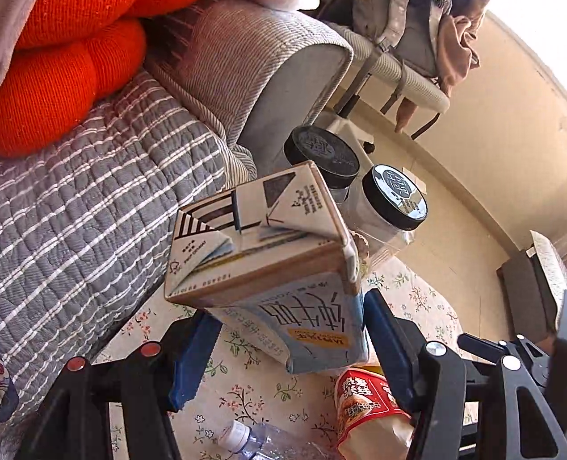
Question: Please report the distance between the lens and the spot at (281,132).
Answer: I'd say 351 millimetres.

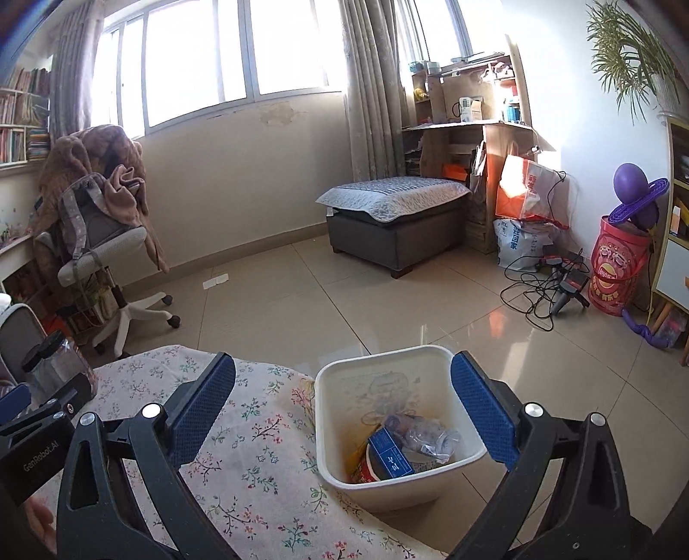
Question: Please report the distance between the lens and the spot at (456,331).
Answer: I'd say 799 millimetres.

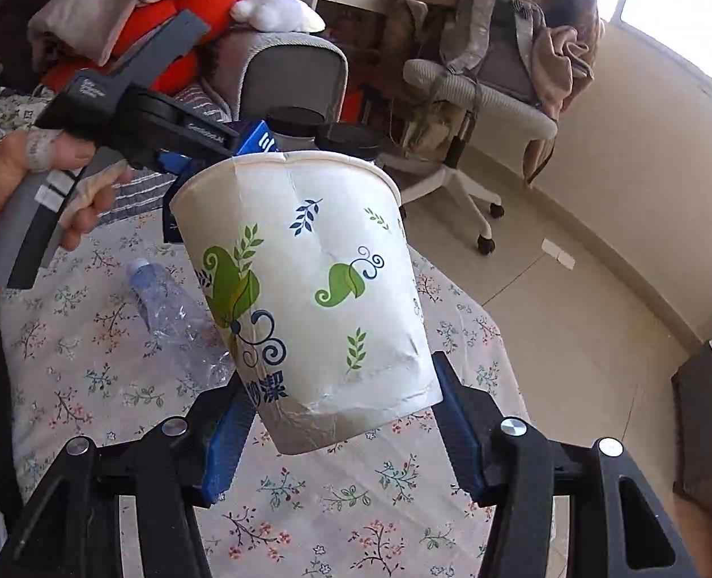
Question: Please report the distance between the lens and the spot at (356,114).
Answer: I'd say 1318 millimetres.

